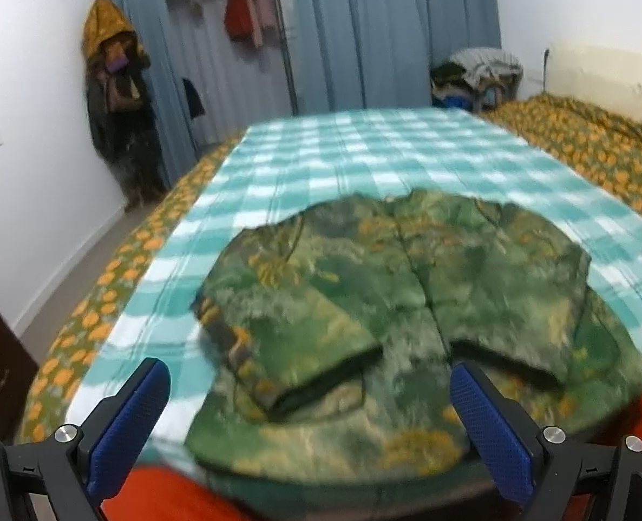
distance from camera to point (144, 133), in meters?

2.18m

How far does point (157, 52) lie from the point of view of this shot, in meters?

2.08m

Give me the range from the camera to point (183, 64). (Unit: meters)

2.72m

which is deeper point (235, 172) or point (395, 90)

point (395, 90)

